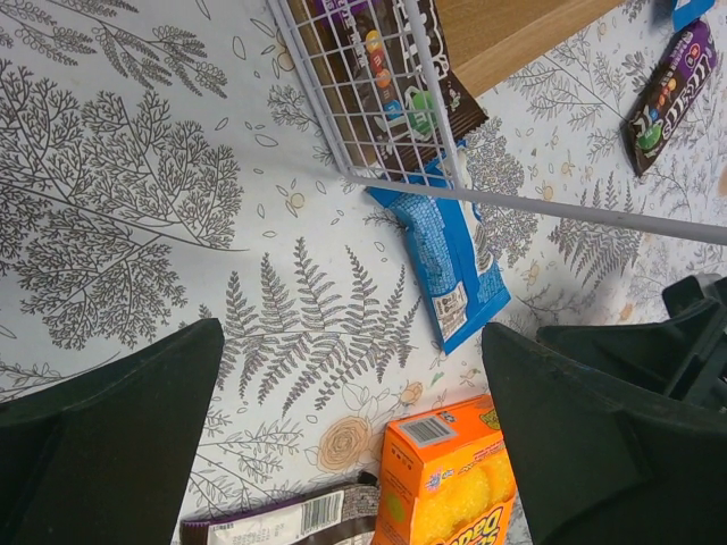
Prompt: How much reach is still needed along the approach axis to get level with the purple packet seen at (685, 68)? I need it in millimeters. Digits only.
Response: 276

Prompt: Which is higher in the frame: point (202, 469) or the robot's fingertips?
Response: the robot's fingertips

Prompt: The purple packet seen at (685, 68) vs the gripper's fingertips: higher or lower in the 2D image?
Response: higher

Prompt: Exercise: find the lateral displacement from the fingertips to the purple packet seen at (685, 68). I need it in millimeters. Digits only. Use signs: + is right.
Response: 267

